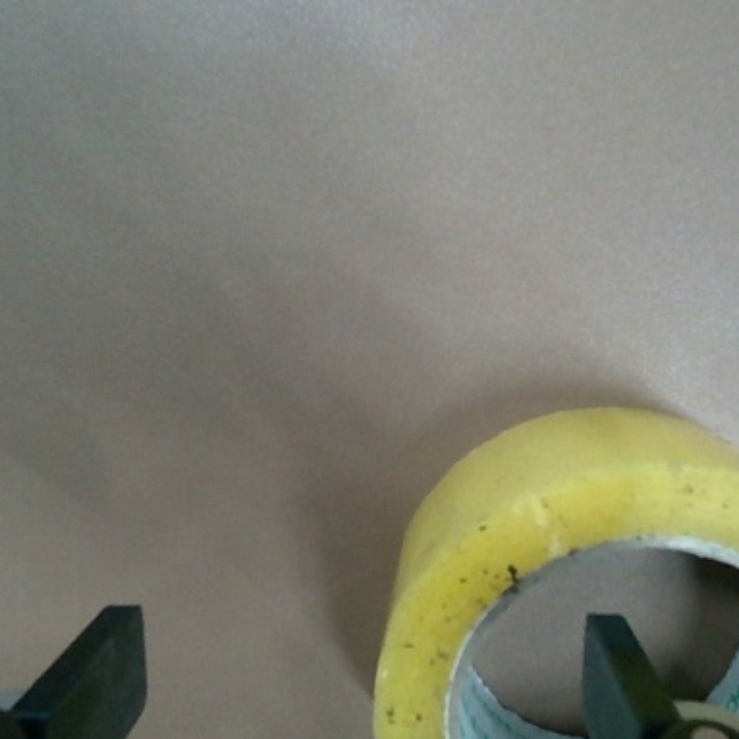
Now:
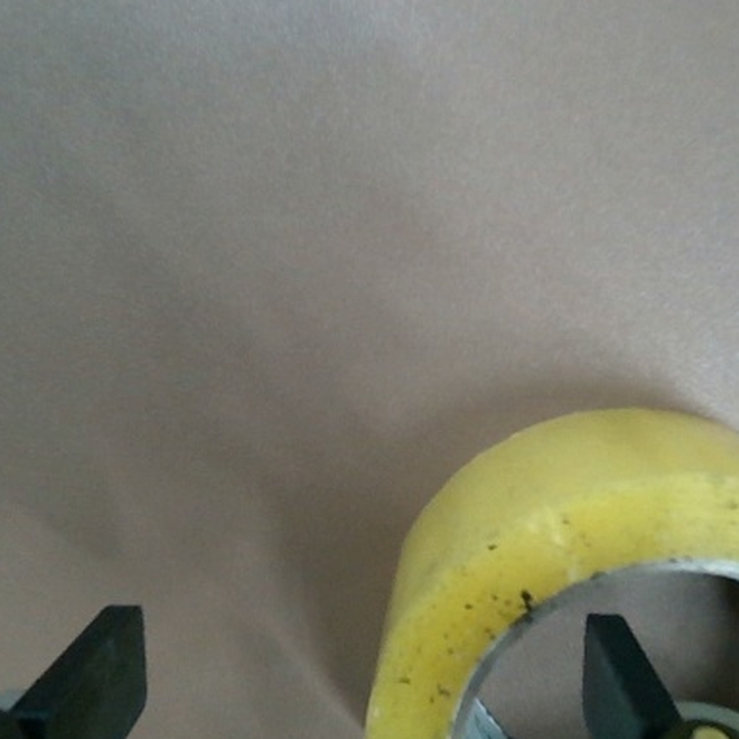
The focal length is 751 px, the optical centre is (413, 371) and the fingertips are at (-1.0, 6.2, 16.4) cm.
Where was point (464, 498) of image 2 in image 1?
[459, 487]
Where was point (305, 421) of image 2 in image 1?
[315, 421]
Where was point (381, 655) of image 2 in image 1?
[388, 624]
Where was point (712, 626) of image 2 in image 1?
[684, 601]
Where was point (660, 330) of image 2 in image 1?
[633, 337]
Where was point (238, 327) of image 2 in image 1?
[251, 335]
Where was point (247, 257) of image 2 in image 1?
[251, 265]
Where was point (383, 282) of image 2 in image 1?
[384, 297]
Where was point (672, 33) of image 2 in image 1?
[639, 74]
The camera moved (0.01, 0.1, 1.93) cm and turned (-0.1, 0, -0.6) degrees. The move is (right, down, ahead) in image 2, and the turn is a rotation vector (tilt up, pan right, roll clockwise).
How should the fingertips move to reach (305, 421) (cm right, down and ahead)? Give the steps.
In image 1: (315, 421)
Lens distortion: small
With the camera's turn undone = (315, 421) rotated by (0.1, 0, 0.6) degrees = (314, 419)
Shift in x = 314 - 305 = 9 px, too small to triangulate
Estimated depth: about 16.8 cm
Right of the camera = (x - centre x) * depth / focal length = (305 - 413) * 16.8 / 751 = -2.4 cm
Down from the camera = (y - centre y) * depth / focal length = (421 - 371) * 16.8 / 751 = 1.1 cm
Offset = (right, down, depth) - fingertips = (-2.4, 1.1, 16.8) - (-1.0, 6.2, 16.4) = (-1.4, -5.1, 0.4) cm
Is that point where the fingertips would close? no
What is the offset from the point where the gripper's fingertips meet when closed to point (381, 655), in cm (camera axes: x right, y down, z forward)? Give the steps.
In image 1: (388, 624)
Lens distortion: small
With the camera's turn undone = (388, 624) rotated by (0.1, 0, 0.6) degrees = (385, 622)
Shift in y = 622 - 655 = -33 px
Pixels from centre = 622 - 371 = 251 px
Depth = (focal length * move down - pixels from centre * move ahead) / shift = (751 * 0.1 - 251 * 1.93) / (-33) = (75.1 - 484.43) / (-33) = -409.33 / (-33) = 12.4 cm
Right of the camera = (x - centre x) * depth / focal length = (381 - 413) * 12.4 / 751 = -0.5 cm
Down from the camera = (y - centre y) * depth / focal length = (655 - 371) * 12.4 / 751 = 4.7 cm
Offset = (right, down, depth) - fingertips = (-0.5, 4.7, 12.4) - (-1.0, 6.2, 16.4) = (0.5, -1.5, -4.0) cm
Is that point where the fingertips would close? no
